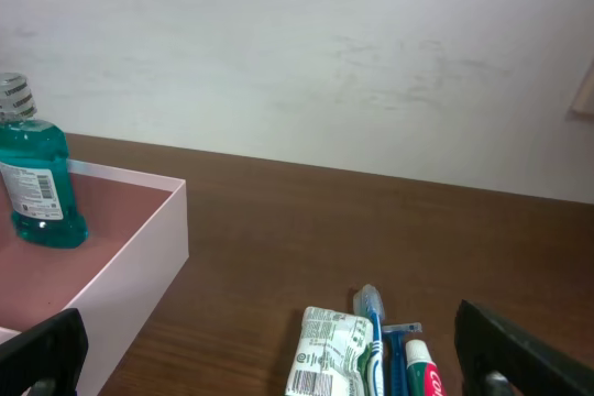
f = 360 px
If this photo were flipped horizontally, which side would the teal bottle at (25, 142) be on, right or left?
right
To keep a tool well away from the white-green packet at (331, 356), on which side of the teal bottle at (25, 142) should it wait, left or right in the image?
left
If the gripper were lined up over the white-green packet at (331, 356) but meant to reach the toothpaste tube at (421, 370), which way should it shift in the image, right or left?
right
